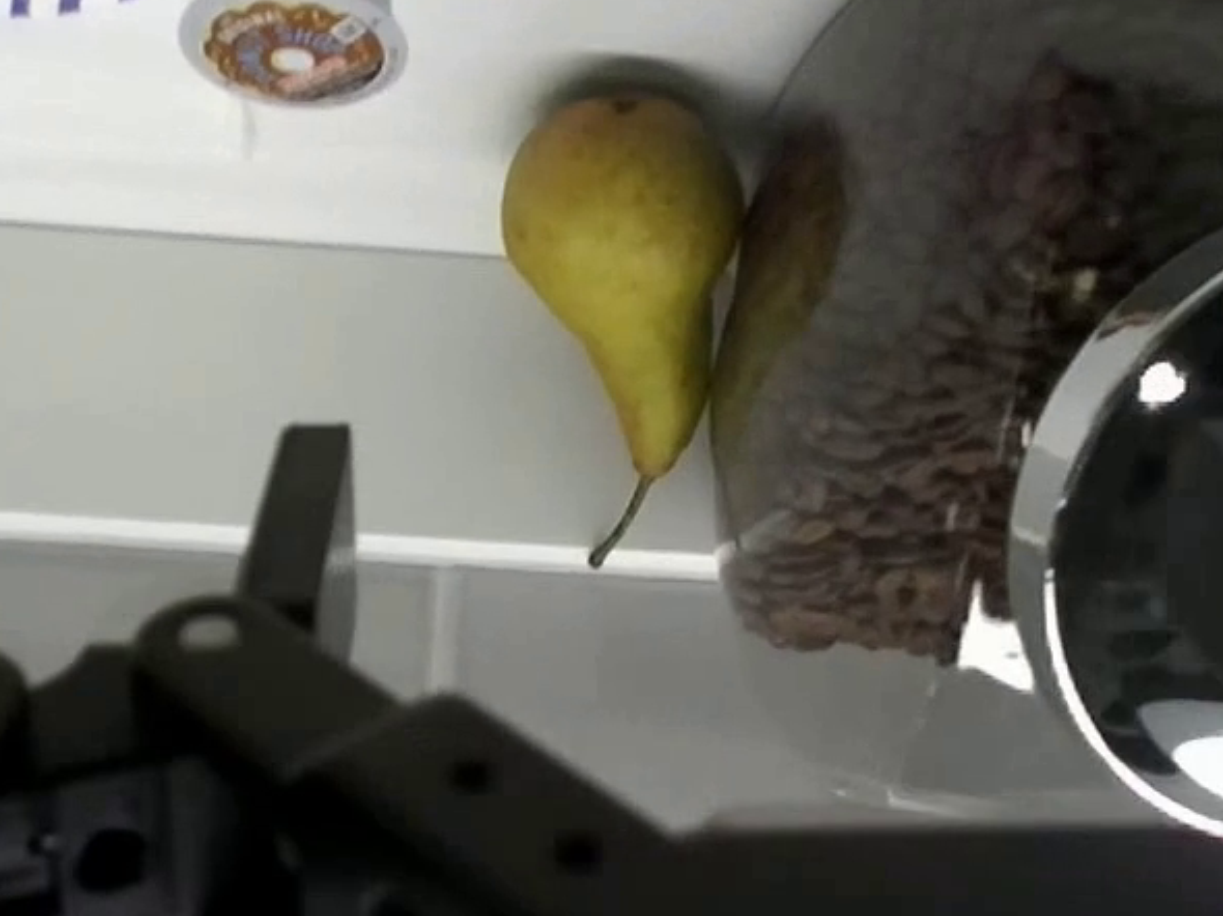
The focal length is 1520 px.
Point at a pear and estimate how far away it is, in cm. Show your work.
Location: (622, 202)
Edges: (590, 99), (685, 449)
Apparent size = √((685 − 590)² + (449 − 99)²) = 363 px
True size ≈ 10.4 cm
Depth = focal length × true size / apparent size = 1520 × 10.4 / 363 = 43.5 cm
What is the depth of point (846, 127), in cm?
36.8
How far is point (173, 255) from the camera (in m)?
0.506
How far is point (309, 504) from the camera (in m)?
0.137
